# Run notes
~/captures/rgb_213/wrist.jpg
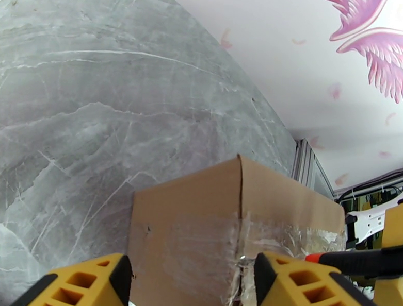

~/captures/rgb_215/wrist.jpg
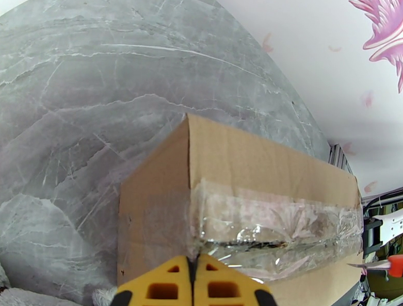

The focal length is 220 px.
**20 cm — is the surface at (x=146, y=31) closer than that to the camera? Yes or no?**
No

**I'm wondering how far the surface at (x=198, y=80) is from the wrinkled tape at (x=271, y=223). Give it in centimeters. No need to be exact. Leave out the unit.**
28

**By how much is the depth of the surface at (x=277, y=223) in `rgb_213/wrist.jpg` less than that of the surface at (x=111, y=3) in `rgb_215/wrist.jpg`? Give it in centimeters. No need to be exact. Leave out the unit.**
15

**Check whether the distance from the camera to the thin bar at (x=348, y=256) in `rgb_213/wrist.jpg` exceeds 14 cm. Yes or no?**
No

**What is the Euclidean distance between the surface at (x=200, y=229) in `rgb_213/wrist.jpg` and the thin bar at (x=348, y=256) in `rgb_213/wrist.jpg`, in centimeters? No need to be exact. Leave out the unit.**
10

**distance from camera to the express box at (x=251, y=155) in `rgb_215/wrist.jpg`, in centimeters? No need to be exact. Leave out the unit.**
12

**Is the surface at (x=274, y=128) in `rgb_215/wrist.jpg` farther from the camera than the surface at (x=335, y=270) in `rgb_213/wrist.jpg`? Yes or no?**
Yes

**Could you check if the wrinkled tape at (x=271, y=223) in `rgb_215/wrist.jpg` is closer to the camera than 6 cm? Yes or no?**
No

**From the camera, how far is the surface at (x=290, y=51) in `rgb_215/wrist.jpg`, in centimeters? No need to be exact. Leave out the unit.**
51

